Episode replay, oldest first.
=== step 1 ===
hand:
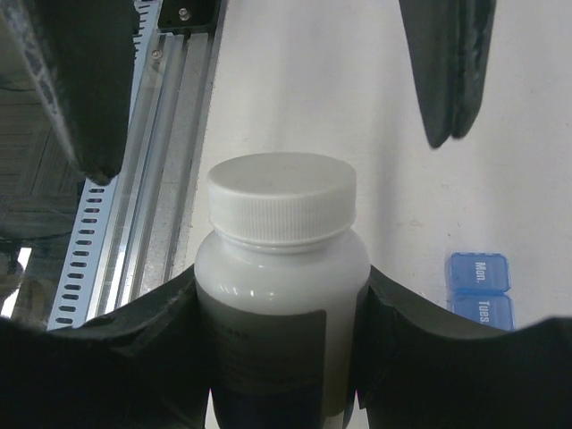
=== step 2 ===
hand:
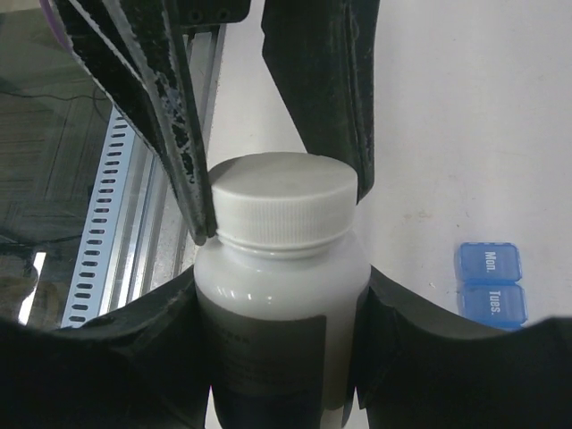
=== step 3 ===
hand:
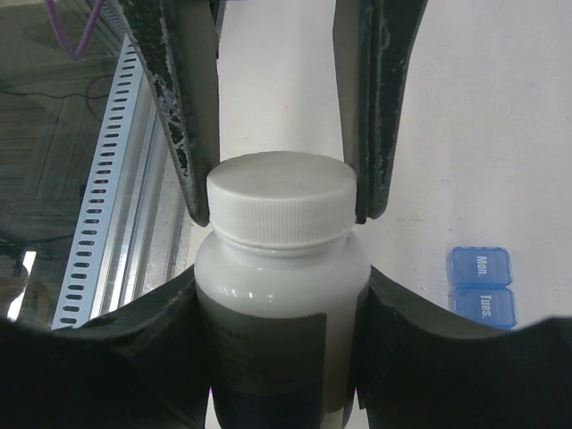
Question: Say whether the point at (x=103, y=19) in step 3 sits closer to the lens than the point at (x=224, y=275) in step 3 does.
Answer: No.

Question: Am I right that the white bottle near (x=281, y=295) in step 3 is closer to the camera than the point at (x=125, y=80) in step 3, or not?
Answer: Yes.

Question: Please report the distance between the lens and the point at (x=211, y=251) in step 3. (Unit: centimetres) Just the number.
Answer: 9

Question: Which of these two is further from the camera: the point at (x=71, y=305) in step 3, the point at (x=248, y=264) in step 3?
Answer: point at (x=71, y=305) in step 3

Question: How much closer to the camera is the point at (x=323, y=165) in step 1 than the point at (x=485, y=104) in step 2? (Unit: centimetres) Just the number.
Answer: 21

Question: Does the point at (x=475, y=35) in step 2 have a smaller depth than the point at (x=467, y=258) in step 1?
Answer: No.

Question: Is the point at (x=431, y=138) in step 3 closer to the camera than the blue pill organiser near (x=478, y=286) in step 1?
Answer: No.

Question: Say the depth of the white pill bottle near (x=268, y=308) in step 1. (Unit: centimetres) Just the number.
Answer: 9

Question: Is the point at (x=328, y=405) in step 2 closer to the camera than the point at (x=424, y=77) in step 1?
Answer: No.

